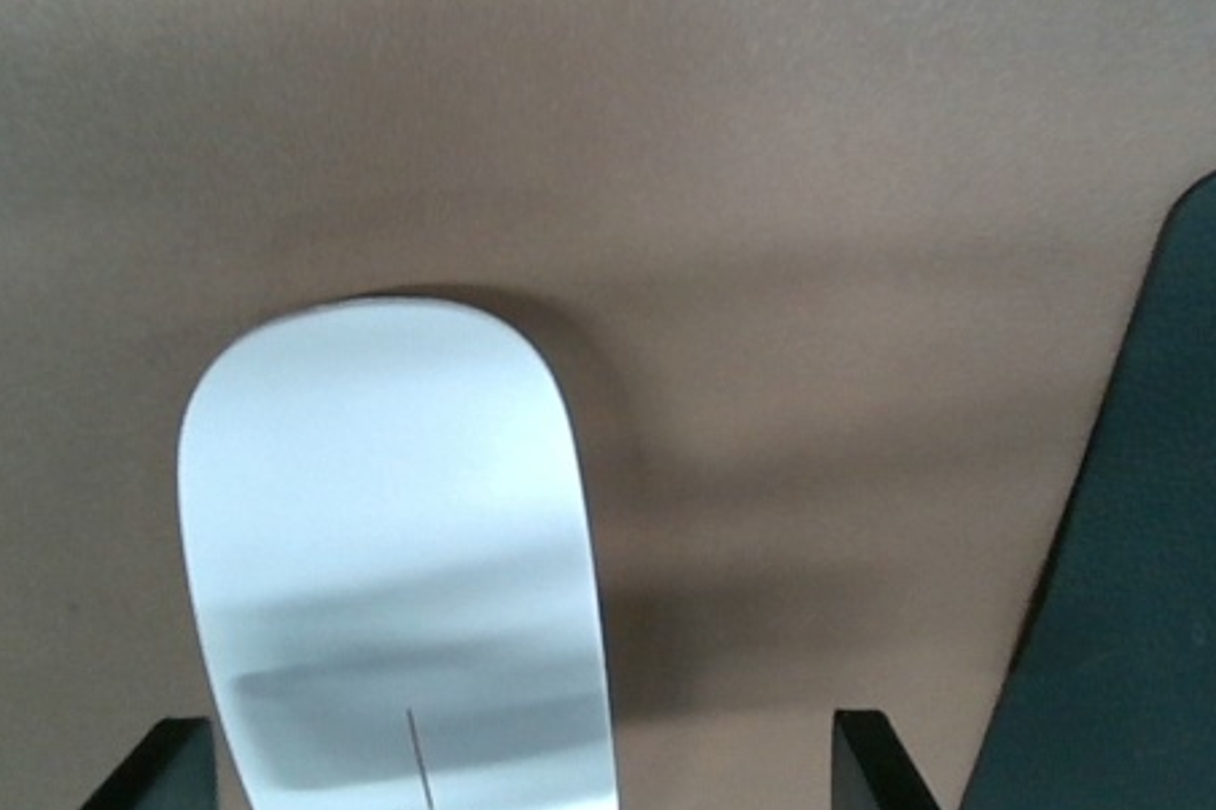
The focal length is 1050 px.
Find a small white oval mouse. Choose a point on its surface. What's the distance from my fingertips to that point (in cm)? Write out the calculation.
Where the fingertips would meet: pixel (529, 734), depth ≈ 16.4 cm
Small white oval mouse: pixel (402, 601), depth ≈ 15.1 cm
Forward = object depth - fingertip depth = 15.1 - 16.4 = -1.3 cm
Right of the fingertips ≈ -1.8 cm
Down from the fingertips ≈ -2.4 cm
Distance = √(forward² + right² + down²) = √((-1.3)² + (-1.8)² + (-2.4)²) = 3.3 cm
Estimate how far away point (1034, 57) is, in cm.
14.6
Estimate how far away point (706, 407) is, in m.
0.163
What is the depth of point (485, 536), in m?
0.150
